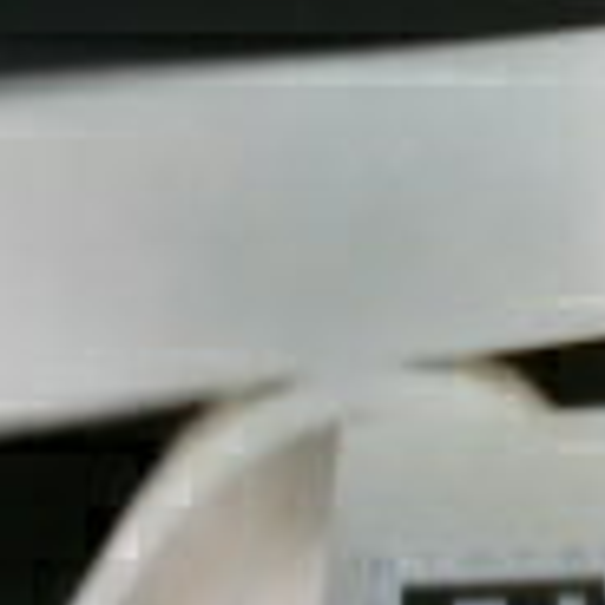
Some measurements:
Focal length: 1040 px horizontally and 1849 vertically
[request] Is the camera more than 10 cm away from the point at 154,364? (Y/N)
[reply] Y
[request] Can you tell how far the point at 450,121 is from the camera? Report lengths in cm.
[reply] 12.0
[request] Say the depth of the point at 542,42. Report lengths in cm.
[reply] 11.9
